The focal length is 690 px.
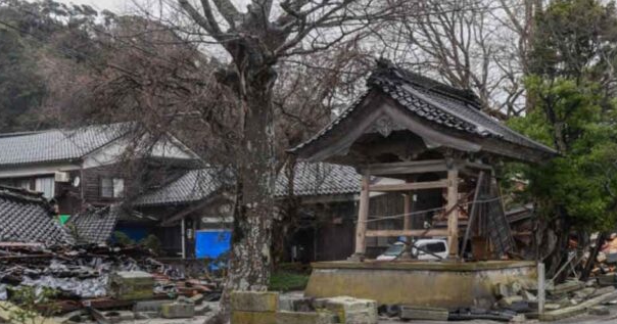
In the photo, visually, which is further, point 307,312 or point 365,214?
point 365,214

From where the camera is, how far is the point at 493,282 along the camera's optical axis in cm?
1521

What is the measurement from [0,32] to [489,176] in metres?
46.6

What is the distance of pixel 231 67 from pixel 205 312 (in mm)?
7073

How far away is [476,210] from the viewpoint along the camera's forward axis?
16600mm

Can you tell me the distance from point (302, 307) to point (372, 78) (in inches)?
221

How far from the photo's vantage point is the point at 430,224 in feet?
63.6

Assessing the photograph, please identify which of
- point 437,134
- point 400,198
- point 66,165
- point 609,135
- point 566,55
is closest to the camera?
point 437,134

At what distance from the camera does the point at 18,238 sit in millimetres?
21984

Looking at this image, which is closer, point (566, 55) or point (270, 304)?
point (270, 304)

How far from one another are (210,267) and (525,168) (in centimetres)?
1568

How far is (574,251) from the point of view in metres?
21.7

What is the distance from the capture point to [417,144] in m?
16.2

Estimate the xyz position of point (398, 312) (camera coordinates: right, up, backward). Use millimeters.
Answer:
(1905, -3164, -14537)

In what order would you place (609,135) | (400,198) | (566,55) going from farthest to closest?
1. (400,198)
2. (566,55)
3. (609,135)

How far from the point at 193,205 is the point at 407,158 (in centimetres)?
1974

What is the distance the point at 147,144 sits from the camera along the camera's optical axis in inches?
878

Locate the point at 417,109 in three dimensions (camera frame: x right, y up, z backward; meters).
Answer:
(2.35, 1.12, -14.96)

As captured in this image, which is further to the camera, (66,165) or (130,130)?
(66,165)

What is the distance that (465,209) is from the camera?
17849 millimetres

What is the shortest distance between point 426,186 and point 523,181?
5.67m

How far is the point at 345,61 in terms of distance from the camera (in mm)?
20332

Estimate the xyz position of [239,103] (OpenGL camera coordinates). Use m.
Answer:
(-1.51, 1.28, -15.26)
